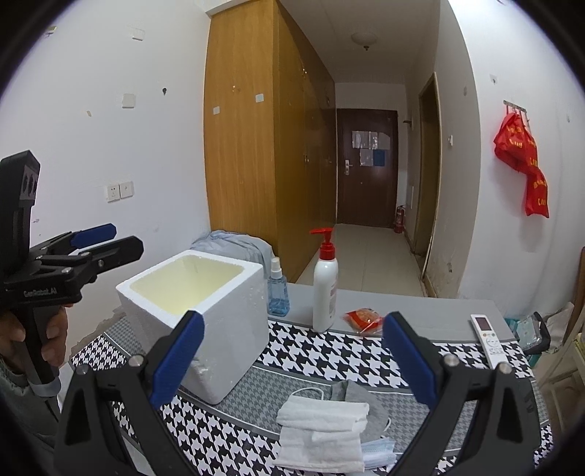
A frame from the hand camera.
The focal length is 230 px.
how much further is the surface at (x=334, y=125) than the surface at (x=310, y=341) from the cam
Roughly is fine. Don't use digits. one hundred twelve inches
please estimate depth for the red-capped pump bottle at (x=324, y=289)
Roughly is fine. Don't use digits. fifteen inches
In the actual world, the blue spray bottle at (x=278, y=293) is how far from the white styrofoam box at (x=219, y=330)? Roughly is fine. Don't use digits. eight inches
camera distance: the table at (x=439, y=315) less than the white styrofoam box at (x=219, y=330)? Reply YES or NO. NO
